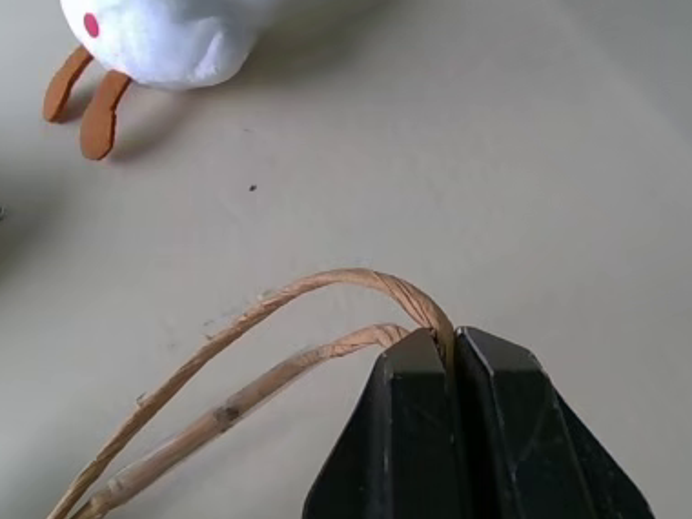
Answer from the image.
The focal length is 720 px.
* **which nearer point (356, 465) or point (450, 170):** point (356, 465)
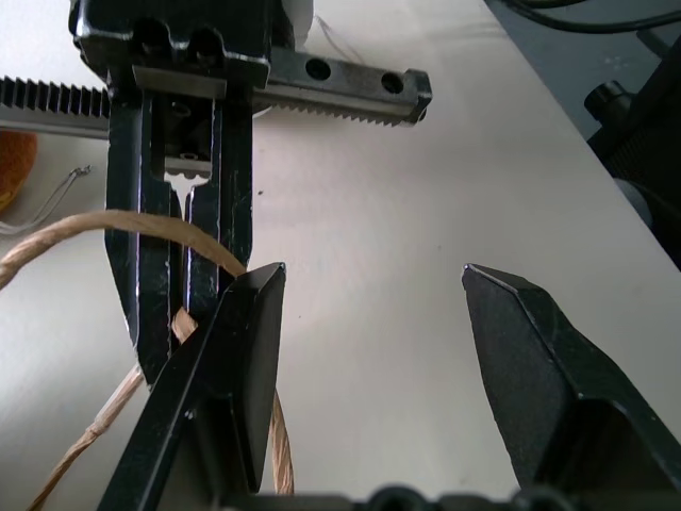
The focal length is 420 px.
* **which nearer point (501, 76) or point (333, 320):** point (333, 320)
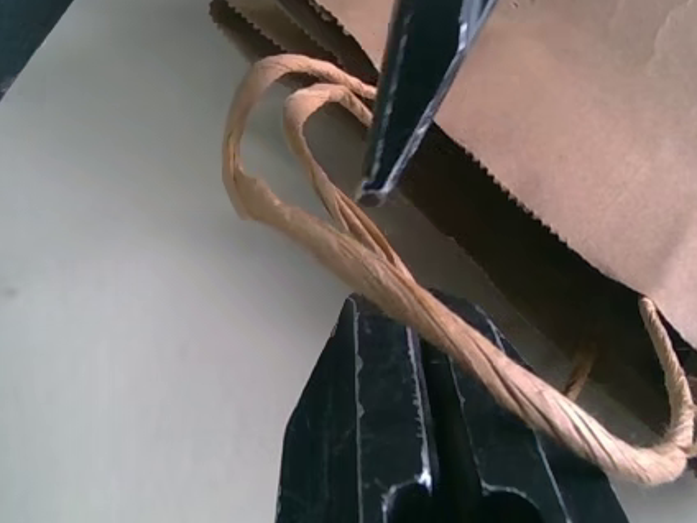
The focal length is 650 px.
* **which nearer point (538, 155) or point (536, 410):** point (536, 410)
